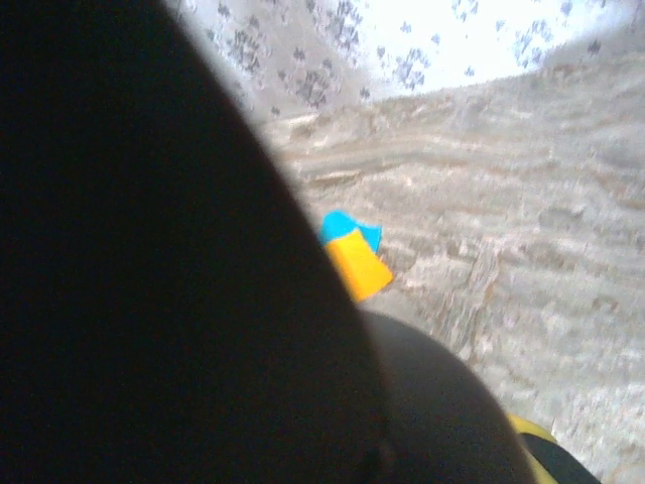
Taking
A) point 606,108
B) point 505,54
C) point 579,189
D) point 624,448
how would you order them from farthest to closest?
1. point 505,54
2. point 606,108
3. point 579,189
4. point 624,448

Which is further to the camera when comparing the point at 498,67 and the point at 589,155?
the point at 498,67

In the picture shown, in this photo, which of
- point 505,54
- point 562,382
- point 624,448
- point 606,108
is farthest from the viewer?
point 505,54

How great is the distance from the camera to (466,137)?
0.39 meters

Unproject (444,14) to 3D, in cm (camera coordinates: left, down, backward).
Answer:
(-11.7, -22.0, -37.6)

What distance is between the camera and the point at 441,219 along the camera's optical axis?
352 millimetres

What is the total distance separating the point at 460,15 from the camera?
1.229 ft

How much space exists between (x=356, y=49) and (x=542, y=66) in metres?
0.20

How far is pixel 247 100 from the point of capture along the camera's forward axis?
0.49 metres

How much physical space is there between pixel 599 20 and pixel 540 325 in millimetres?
297

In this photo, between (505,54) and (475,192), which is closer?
(475,192)

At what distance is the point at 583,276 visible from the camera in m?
0.29

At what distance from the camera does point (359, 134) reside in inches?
17.57

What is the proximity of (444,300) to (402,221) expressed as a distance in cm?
8.8

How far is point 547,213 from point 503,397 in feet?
0.51

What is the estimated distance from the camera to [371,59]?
42.4 centimetres

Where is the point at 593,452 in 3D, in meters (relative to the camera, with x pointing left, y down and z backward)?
(-0.161, 0.125, -0.232)

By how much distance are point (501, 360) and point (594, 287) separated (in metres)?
0.09

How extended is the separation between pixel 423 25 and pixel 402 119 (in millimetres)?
93

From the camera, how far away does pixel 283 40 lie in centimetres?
41.9

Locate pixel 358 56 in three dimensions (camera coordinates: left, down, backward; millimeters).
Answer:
(-37, -201, -424)

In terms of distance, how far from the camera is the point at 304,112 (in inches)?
19.49

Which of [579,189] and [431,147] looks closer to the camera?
[579,189]
